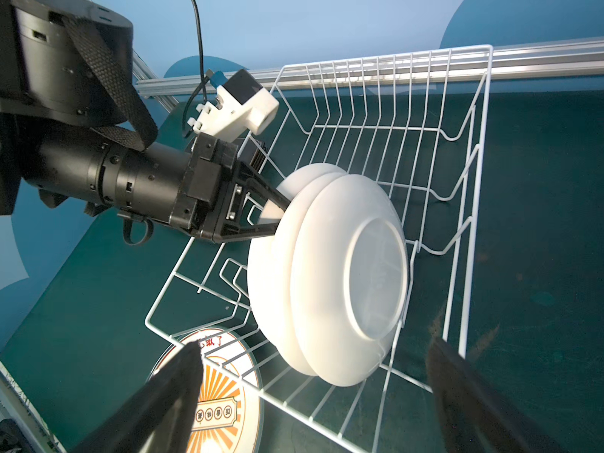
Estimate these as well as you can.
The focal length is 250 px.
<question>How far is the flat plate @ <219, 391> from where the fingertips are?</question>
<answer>336 millimeters</answer>
